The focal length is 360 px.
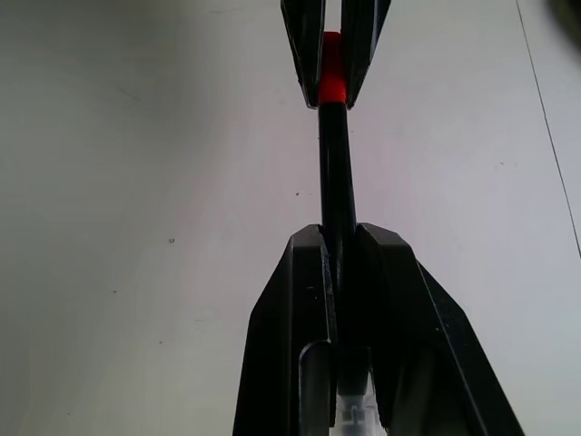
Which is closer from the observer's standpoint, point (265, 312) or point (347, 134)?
point (265, 312)

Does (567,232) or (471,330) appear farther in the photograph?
(567,232)

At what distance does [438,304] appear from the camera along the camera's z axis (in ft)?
0.211

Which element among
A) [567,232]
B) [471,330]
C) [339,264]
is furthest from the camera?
[567,232]

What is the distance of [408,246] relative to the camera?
75mm

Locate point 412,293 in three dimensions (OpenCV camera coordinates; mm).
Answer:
(23, 14, 64)

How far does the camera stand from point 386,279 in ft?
0.219

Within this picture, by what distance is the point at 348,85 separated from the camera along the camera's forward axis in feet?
0.352

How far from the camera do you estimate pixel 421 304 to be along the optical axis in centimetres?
6.3

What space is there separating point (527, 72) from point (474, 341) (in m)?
0.278

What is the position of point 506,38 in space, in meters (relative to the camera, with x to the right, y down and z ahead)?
(0.166, -0.135, 0.267)

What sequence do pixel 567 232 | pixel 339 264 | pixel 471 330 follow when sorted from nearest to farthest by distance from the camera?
pixel 471 330, pixel 339 264, pixel 567 232

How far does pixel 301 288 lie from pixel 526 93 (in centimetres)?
27.0

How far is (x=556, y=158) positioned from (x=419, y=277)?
237mm

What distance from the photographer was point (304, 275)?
0.225ft

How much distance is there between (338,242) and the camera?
3.42 inches

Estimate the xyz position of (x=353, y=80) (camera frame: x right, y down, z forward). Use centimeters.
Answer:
(2.0, -4.1, 10.6)

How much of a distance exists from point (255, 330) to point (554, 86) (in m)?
0.305

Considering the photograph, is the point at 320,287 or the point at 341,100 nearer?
the point at 320,287

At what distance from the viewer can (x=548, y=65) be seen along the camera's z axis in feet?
0.871

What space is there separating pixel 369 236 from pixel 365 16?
62mm

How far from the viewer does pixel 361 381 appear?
0.250 feet

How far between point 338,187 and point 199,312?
3.24 inches
